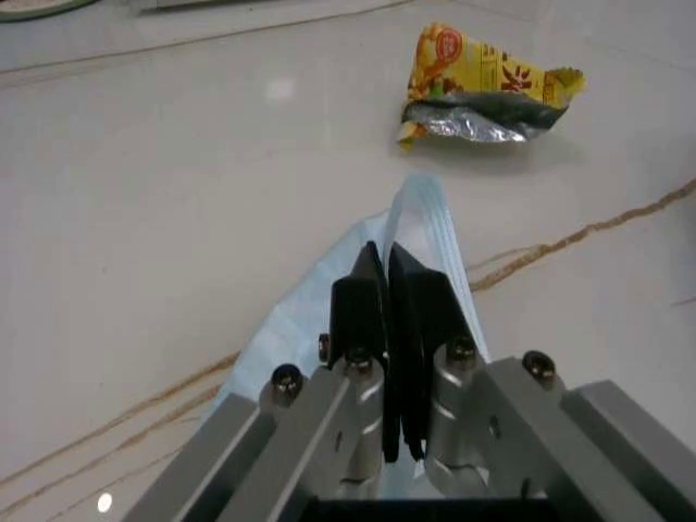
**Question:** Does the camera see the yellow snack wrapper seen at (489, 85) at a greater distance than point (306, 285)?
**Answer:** Yes.

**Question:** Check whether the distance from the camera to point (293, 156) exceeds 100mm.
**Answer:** Yes.

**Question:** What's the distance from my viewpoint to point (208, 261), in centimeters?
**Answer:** 19.2cm.

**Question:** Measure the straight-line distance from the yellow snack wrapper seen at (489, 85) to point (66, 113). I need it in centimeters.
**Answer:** 33.0cm.

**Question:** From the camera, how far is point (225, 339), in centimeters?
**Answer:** 16.5cm.

